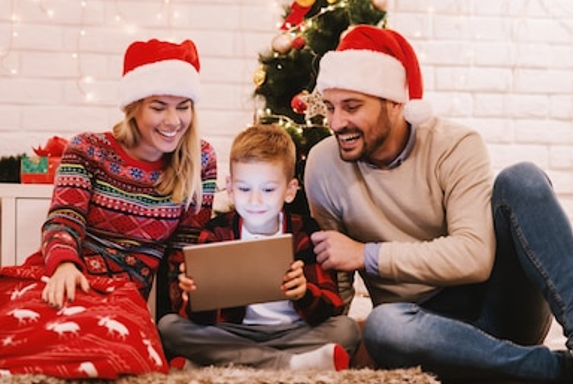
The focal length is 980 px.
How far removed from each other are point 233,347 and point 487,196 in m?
0.59

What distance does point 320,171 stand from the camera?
6.99ft

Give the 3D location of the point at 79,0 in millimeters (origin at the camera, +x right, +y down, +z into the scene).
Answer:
(-663, -613, 3133)

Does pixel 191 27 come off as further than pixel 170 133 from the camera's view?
Yes

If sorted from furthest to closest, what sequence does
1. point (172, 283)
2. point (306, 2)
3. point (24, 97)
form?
point (24, 97) → point (306, 2) → point (172, 283)

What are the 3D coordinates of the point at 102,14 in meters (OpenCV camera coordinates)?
(-0.59, -0.57, 3.14)

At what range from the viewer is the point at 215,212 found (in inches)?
94.5

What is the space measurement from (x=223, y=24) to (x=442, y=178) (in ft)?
4.55

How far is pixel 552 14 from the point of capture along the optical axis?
134 inches

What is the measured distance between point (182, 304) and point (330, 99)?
547mm

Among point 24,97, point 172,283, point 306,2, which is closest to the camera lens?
point 172,283

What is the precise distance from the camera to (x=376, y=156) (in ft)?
6.88

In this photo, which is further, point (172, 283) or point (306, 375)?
point (172, 283)

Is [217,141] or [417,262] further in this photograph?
[217,141]

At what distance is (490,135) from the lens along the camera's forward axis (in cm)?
333

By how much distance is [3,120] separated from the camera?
3.06 meters

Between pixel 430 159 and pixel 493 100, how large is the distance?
1.37m

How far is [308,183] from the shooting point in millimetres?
2162

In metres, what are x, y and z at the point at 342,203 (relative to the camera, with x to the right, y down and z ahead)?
(0.12, 0.03, 2.10)

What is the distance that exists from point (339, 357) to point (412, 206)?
36 centimetres

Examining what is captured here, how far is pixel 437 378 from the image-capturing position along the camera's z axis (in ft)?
6.21

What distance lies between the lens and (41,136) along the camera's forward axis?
3075 millimetres

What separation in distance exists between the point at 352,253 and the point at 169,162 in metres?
0.50
